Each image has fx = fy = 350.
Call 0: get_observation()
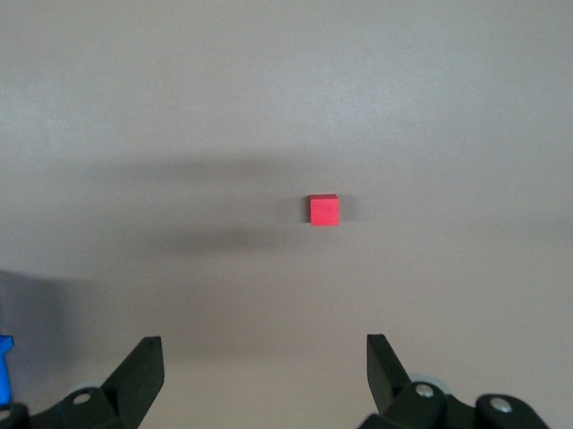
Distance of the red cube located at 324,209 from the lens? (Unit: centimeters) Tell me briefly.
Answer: Maybe 44.0 centimetres.
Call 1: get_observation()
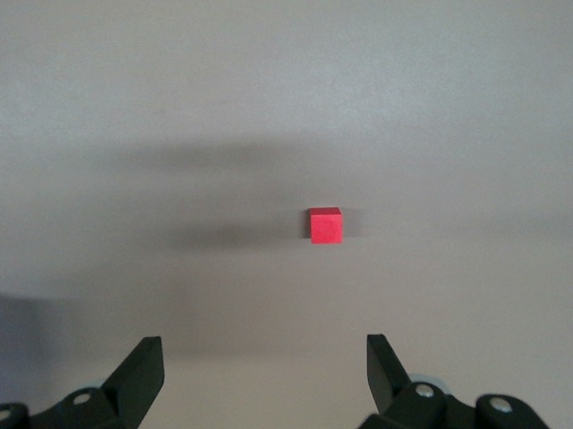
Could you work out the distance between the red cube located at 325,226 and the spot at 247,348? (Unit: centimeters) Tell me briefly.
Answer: About 21.5 centimetres, straight-line.
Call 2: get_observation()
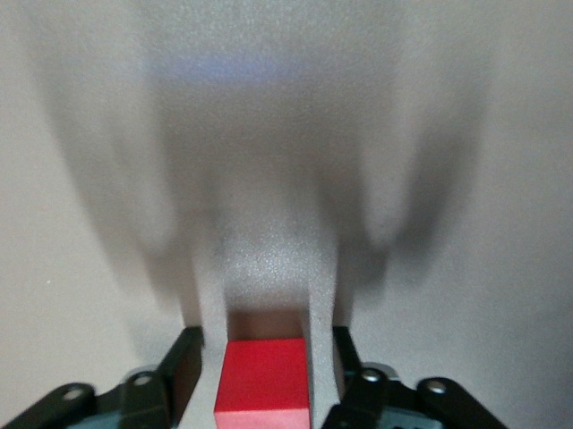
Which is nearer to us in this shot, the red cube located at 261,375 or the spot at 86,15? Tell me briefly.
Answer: The spot at 86,15.
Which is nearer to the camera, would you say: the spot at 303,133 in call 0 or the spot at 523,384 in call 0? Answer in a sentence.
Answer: The spot at 303,133 in call 0 is in front.
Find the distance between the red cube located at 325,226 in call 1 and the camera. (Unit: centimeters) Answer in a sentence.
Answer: The camera is 39.6 centimetres from the red cube located at 325,226 in call 1.
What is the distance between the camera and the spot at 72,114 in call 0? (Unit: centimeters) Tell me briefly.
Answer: About 44.9 centimetres.
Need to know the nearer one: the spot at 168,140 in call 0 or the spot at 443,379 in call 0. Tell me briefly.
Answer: Should be the spot at 168,140 in call 0.
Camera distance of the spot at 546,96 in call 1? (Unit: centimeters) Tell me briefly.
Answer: Somewhere near 38.3 centimetres.
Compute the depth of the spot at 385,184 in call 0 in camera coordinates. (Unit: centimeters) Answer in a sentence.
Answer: The depth is 46.2 centimetres.
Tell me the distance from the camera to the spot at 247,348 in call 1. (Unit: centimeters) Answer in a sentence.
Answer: The spot at 247,348 in call 1 sits about 47.7 centimetres away.
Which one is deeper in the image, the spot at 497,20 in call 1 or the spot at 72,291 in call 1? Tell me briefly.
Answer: Probably the spot at 72,291 in call 1.
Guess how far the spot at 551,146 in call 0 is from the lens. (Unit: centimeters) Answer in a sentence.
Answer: That's 44.4 centimetres.
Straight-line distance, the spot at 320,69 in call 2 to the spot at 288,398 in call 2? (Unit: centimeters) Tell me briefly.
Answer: Approximately 11.4 centimetres.
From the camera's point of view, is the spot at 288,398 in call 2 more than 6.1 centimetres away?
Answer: yes
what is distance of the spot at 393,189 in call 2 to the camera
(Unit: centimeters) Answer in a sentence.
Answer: I'd say 12.6 centimetres.
